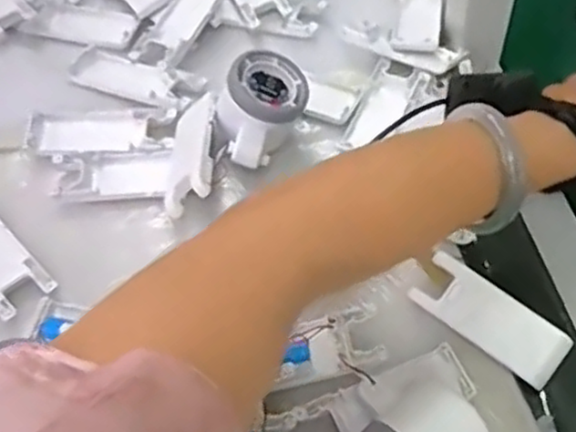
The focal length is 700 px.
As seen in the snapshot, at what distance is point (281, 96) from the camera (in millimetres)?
513

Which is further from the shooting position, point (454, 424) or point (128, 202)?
point (128, 202)

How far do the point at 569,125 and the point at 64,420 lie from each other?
0.32 meters

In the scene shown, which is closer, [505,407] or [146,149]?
[505,407]

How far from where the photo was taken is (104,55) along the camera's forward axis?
597 millimetres

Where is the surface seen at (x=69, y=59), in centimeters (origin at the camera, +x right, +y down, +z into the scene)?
(-17.2, -12.4, 59.4)

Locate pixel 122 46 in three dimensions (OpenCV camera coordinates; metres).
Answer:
(-0.134, -0.140, 0.611)

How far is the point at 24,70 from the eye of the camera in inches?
23.39

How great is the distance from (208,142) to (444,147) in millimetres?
208

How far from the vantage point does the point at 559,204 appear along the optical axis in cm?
49.7

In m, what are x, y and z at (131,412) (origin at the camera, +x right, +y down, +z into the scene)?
(-0.049, 0.062, 0.224)

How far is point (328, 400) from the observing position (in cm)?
41.7

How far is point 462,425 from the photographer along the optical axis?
0.36 metres

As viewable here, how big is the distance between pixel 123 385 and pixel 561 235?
14.04 inches

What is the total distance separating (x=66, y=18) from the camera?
64.0 centimetres

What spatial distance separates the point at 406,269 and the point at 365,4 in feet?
0.89

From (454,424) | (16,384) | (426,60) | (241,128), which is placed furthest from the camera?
(426,60)

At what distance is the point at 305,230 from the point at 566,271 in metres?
0.24

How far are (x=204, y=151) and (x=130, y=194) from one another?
0.214 ft

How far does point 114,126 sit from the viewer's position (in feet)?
1.81

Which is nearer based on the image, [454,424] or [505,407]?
[454,424]

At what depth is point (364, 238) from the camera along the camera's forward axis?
1.071 feet

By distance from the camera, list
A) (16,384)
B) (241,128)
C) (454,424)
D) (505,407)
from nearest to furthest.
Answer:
(16,384)
(454,424)
(505,407)
(241,128)
